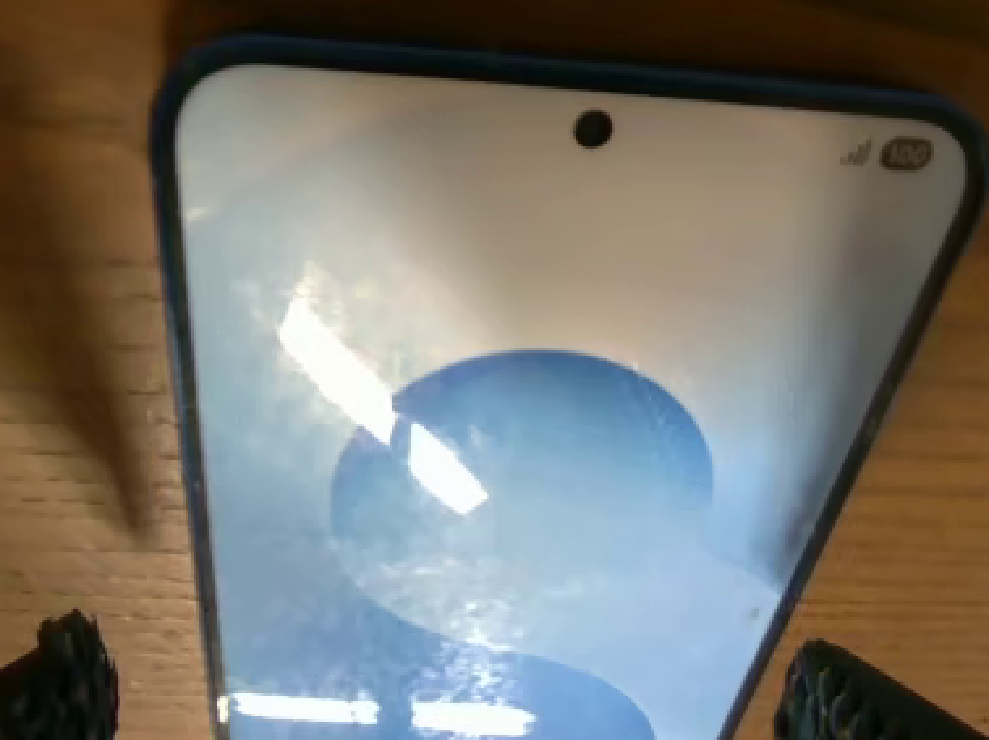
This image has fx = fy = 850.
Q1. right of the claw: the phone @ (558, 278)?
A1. Yes

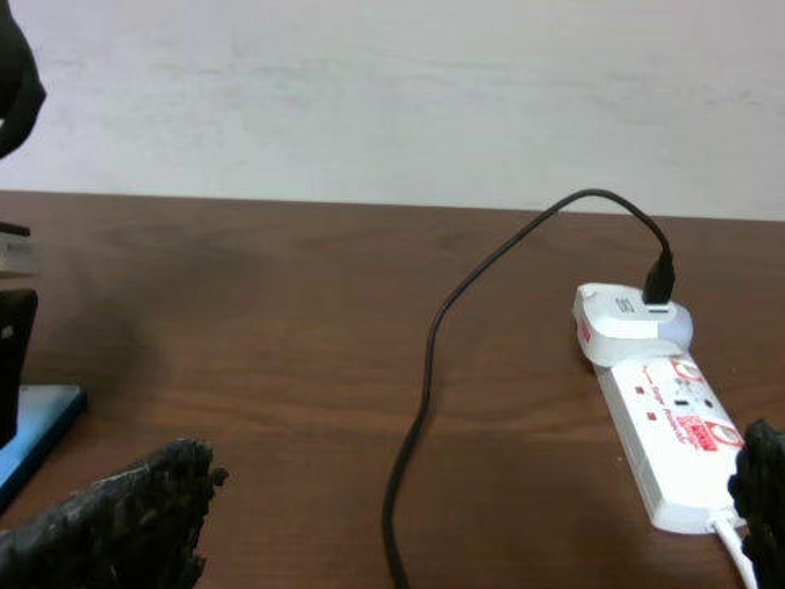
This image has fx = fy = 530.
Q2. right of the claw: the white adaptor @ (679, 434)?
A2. Yes

